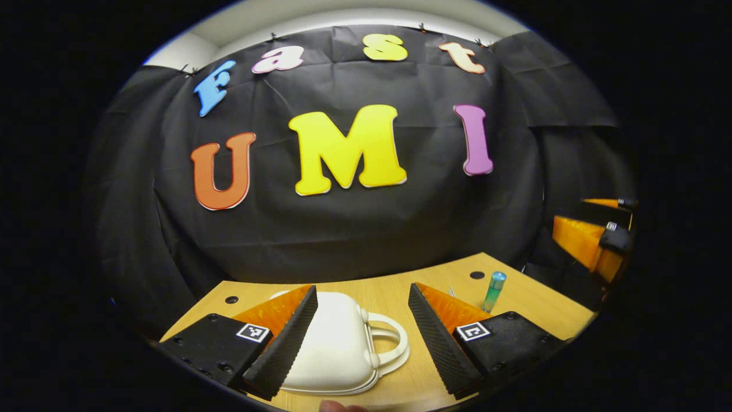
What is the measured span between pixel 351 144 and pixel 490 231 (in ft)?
2.246

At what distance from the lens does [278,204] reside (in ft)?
1.795

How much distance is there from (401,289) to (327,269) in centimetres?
26.5

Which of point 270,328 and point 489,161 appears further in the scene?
point 489,161

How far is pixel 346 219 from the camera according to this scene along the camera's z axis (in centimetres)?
58.2

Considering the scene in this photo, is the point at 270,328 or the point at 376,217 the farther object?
the point at 376,217

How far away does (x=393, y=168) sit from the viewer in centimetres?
57.4

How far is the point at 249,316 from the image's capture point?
0.221 feet

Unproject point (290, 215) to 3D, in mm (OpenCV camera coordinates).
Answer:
(-242, 33, 557)

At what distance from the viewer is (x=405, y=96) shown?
54.5 cm

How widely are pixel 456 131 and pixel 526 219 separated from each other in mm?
623

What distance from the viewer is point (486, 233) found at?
664 millimetres

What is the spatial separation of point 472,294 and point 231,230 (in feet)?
2.657

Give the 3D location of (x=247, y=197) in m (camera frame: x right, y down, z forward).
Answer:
(-0.397, -0.033, 0.528)

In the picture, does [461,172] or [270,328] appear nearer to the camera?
[270,328]

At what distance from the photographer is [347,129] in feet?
1.771

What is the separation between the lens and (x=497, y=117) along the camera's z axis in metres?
0.589
